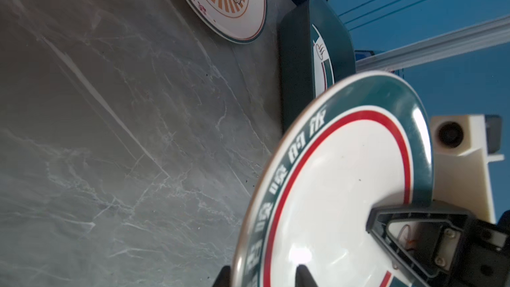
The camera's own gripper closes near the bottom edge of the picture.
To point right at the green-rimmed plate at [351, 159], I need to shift 54 mm to the right and 23 mm up.
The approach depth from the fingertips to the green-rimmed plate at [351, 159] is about 56 mm.
